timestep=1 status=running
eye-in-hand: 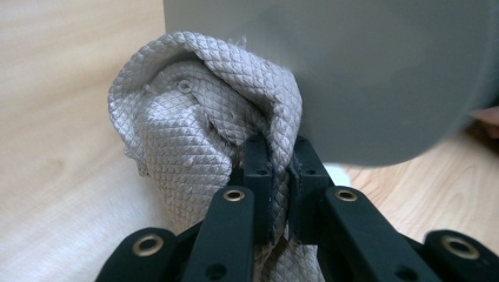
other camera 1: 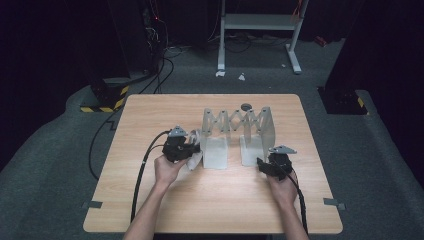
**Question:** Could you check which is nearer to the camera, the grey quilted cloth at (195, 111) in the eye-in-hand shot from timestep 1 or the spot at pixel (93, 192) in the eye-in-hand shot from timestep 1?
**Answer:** grey quilted cloth at (195, 111) in the eye-in-hand shot from timestep 1

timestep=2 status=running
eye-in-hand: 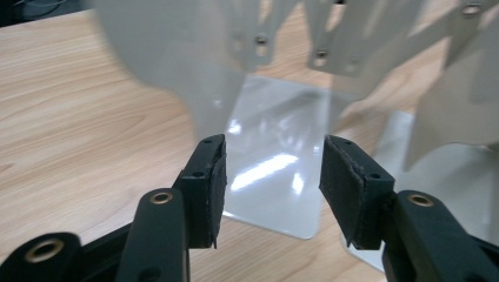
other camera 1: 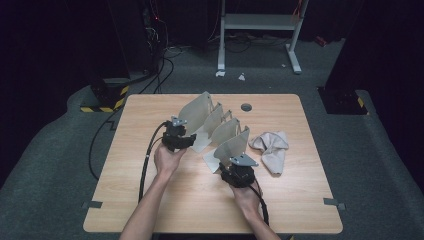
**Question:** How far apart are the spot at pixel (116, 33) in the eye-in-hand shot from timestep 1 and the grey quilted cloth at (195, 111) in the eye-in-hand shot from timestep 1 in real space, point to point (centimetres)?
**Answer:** 21.4

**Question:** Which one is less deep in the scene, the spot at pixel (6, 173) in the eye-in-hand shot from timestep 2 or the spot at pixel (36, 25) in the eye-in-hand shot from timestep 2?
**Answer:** spot at pixel (6, 173) in the eye-in-hand shot from timestep 2

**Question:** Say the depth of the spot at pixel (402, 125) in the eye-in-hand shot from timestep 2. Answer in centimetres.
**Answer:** 22.1

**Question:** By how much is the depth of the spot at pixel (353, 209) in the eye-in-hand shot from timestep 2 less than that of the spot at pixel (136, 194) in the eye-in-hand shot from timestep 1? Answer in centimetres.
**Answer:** 9.4

